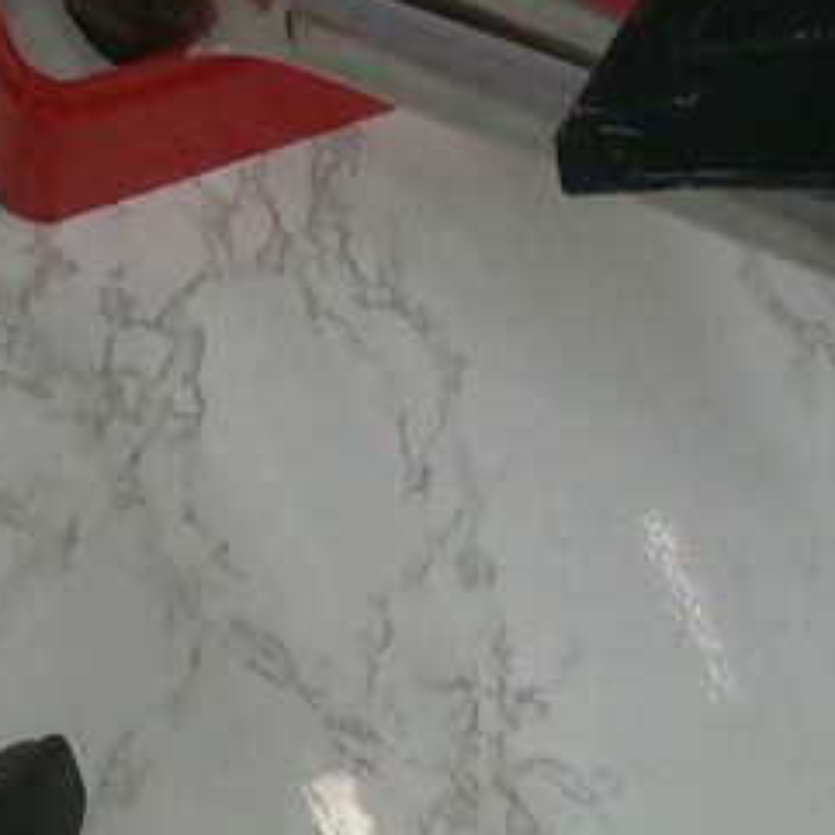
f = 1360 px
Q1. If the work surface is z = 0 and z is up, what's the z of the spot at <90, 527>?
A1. 0.0 inches

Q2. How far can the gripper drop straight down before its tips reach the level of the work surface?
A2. 8.3 inches

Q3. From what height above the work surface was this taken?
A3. 13.8 inches

